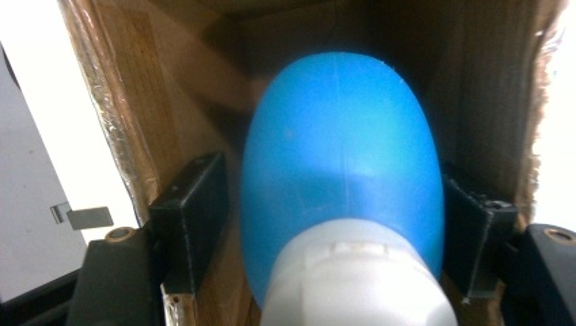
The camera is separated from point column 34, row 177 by 40.0 inches.
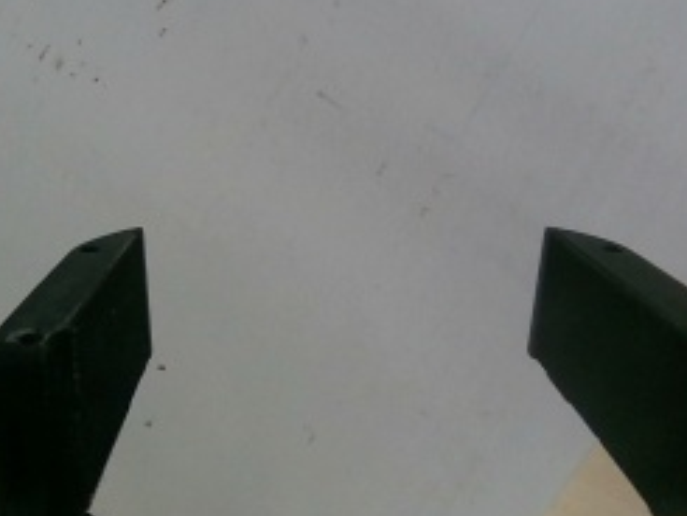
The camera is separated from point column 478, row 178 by 10.9 inches.
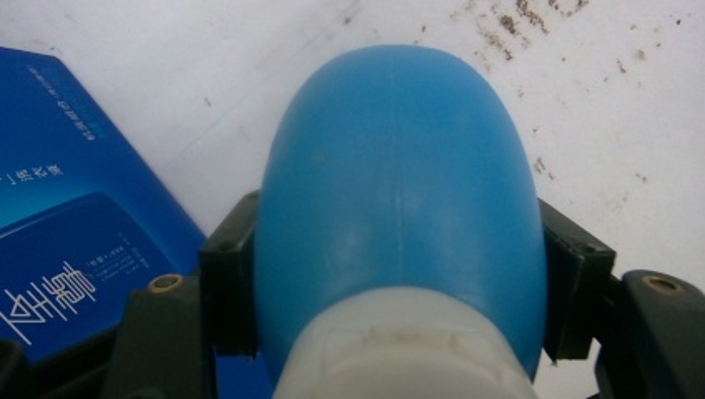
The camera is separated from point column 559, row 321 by 3.0 inches.
